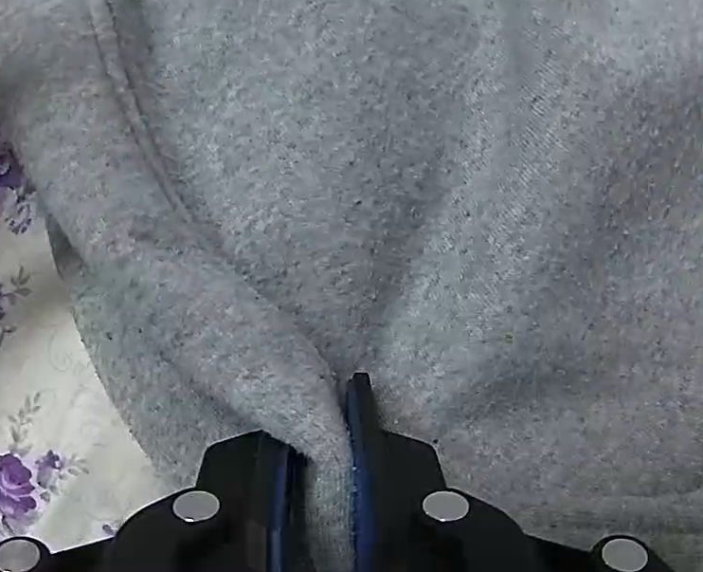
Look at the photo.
camera range to point (686, 432):
0.11 m
line length point (370, 103) to point (666, 313):
0.08 m
point (215, 278) range from camera:
0.11 m
